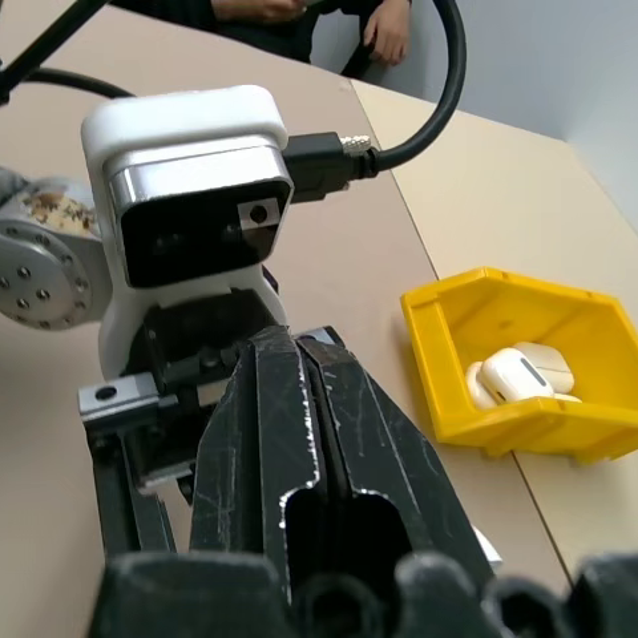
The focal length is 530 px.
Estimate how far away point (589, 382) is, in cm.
40.7
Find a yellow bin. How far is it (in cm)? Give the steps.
Position in the image: (468, 315)
Opposite edges: (522, 276), (568, 454)
Span in the image = √((568 − 522)² + (454 − 276)²) = 184 px
Actual span ≈ 13.0 cm
Distance = focal length × actual span ÷ span in the image = 530 × 13.0 ÷ 184 = 37.4 cm
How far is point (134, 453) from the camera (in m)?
0.143
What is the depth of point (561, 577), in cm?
32.1
